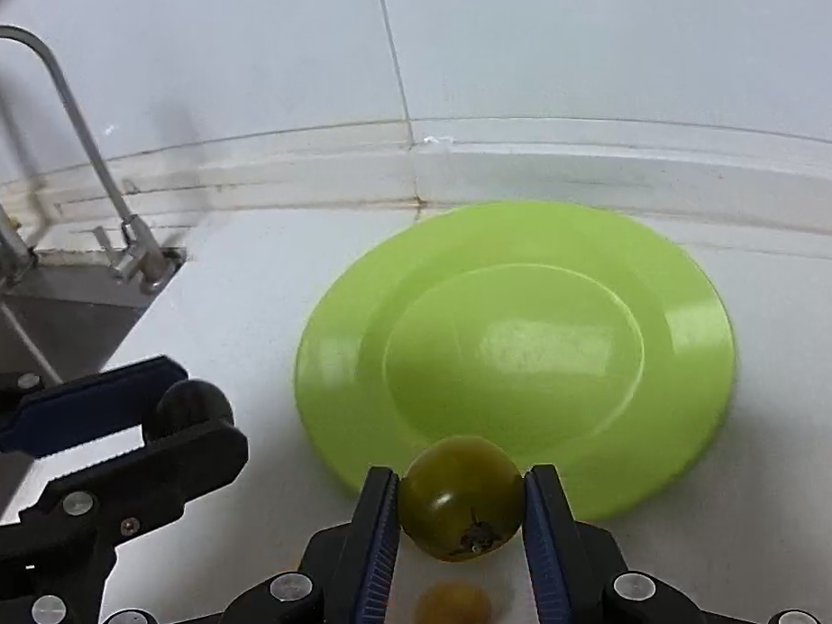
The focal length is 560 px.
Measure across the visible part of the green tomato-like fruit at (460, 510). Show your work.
Actual span: about 2.7 cm
Endpoints: (460, 435), (460, 561)
Span in pixels = 561 - 435 = 126 px
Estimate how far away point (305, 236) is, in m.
0.400
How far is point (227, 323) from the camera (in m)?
0.341
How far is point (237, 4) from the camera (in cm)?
32.4
